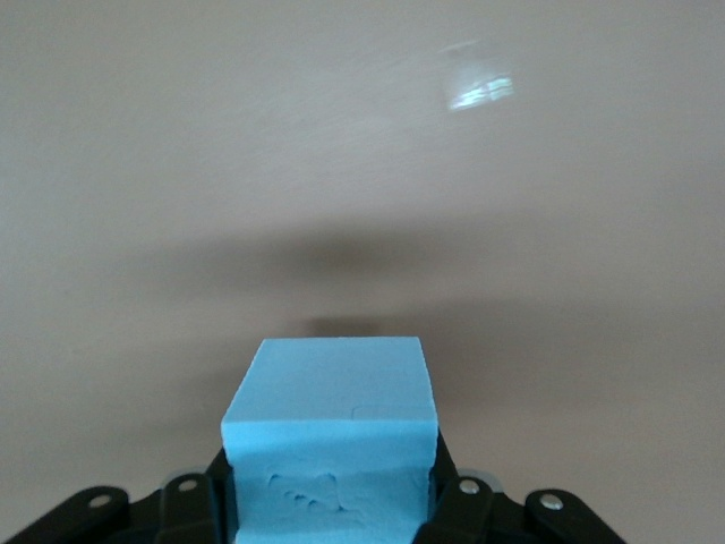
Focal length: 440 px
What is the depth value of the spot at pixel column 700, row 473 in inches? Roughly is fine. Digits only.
10

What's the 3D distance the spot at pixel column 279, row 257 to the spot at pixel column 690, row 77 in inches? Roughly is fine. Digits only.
8

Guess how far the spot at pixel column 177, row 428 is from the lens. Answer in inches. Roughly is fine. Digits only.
9

